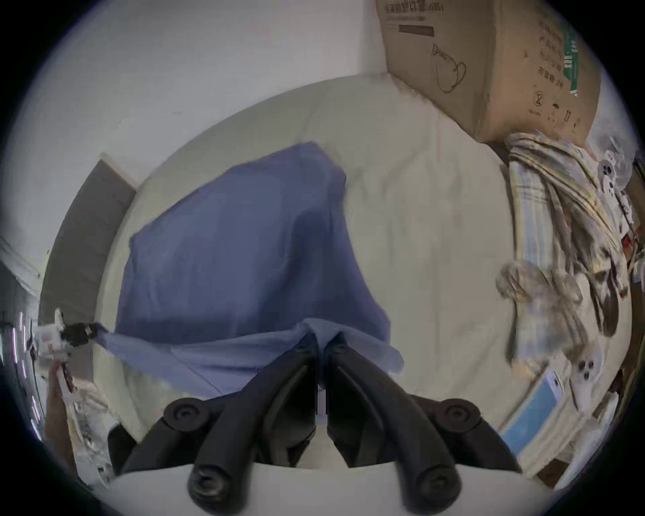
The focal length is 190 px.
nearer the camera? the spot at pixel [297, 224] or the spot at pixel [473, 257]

The spot at pixel [473, 257] is nearer.

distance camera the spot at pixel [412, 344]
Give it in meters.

The depth is 0.163 m.

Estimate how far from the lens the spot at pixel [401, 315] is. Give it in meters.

0.177 m.

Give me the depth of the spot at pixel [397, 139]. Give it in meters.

Looks like 0.281 m.

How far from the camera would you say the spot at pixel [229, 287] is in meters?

I'd say 0.240 m.

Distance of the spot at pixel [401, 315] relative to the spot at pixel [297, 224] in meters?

Best guess: 0.168 m.

